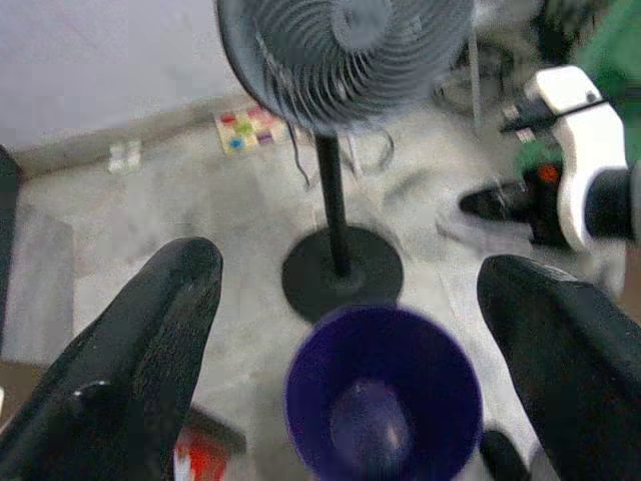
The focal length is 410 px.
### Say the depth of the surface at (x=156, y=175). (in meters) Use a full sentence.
The range from the camera to the surface at (x=156, y=175) is 1.175 m.

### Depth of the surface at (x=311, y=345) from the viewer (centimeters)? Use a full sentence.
The camera sees the surface at (x=311, y=345) at a depth of 61.7 cm.

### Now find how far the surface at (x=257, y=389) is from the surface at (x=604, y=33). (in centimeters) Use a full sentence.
Measured in 3D, the distance from the surface at (x=604, y=33) to the surface at (x=257, y=389) is 101.9 cm.

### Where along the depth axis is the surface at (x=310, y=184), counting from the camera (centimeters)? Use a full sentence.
The surface at (x=310, y=184) lies at roughly 112.9 cm from the camera.

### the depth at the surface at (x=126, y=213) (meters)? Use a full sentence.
The camera sees the surface at (x=126, y=213) at a depth of 1.106 m.

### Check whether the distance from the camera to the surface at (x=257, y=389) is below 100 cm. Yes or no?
yes

